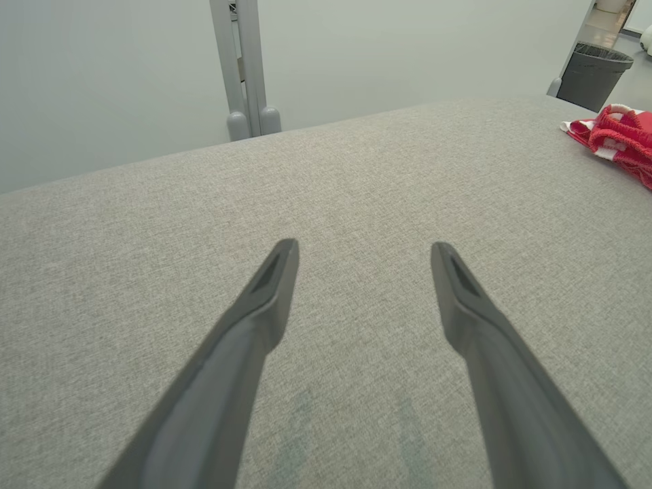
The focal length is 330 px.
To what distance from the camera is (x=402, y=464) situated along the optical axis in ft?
0.464

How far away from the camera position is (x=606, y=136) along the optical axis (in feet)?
1.033

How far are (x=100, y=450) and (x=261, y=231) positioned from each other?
141mm

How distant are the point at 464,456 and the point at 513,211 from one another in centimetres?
19.3

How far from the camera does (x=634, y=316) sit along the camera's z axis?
19.6cm

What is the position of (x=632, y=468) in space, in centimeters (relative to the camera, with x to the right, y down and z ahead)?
(14.6, 10.9, 14.1)

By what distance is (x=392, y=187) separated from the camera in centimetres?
27.6

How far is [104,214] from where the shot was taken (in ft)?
0.820

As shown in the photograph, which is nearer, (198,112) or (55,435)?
(55,435)

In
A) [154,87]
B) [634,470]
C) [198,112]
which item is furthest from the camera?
[198,112]

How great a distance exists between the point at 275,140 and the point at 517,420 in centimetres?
34.0

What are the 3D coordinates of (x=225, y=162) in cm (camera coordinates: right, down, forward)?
(-9.3, -7.6, 31.2)

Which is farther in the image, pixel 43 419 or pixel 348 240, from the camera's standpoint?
pixel 348 240

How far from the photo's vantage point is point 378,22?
26.69 inches

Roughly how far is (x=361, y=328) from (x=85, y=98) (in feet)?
2.026

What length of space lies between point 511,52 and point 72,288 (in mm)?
1105

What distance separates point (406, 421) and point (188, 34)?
0.651 metres

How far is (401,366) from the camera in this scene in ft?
0.557

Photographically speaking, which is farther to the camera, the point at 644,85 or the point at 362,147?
the point at 644,85

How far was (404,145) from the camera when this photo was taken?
13.26 inches

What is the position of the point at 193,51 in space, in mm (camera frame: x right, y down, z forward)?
(-229, -337, 575)

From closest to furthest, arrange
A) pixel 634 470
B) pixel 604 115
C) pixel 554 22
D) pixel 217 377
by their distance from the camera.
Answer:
pixel 217 377 < pixel 634 470 < pixel 604 115 < pixel 554 22

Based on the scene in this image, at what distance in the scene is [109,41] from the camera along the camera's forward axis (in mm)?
512
